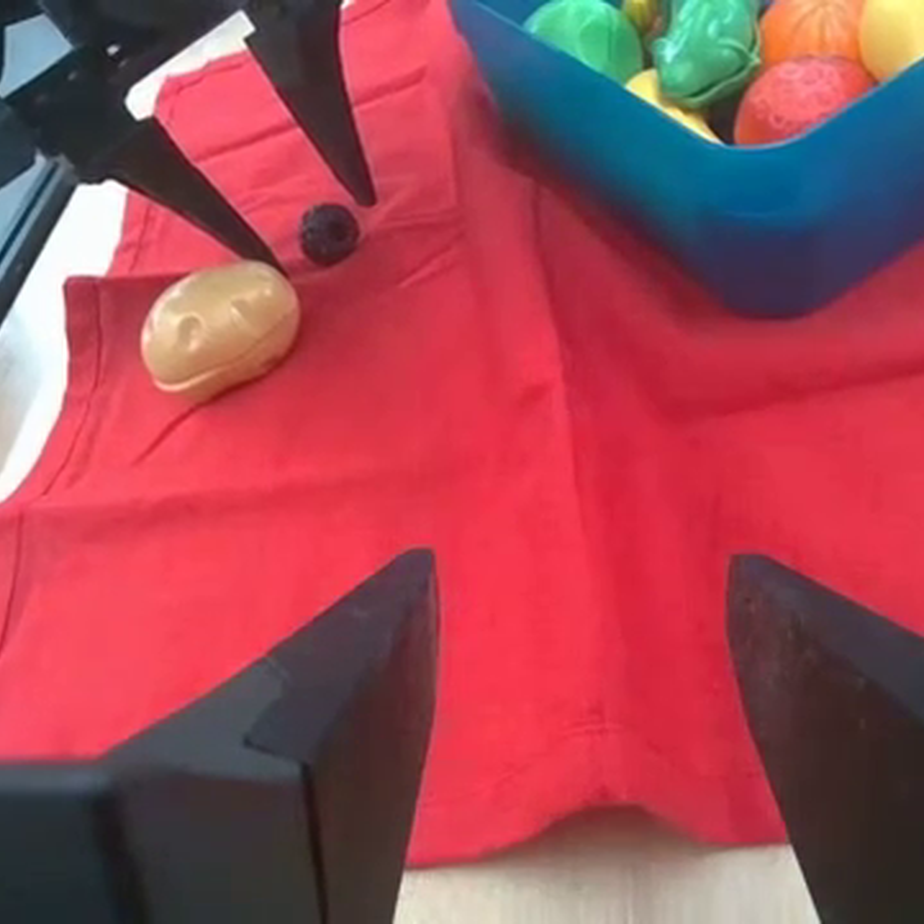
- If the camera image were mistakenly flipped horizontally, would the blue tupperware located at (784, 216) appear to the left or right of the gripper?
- Left
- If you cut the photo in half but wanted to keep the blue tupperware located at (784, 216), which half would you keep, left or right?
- Right
